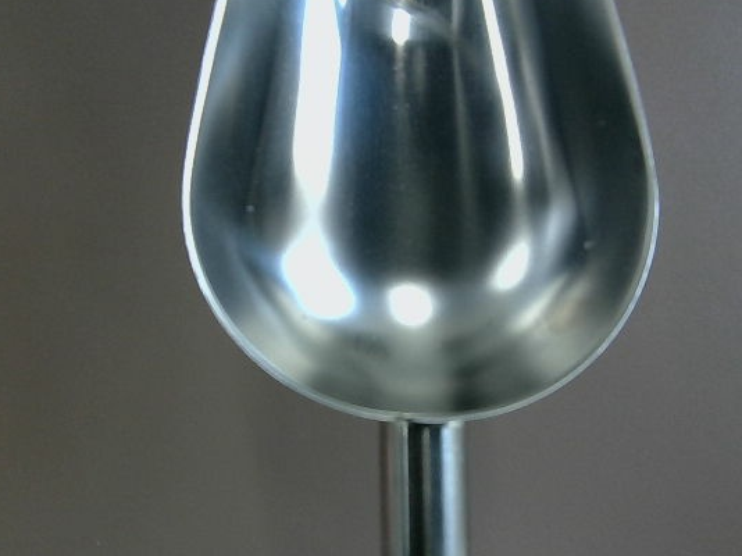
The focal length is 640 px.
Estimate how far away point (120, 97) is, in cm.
24.0
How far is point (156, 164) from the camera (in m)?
0.243
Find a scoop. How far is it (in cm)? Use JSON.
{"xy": [421, 188], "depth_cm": 14.6}
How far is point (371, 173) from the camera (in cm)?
14.6
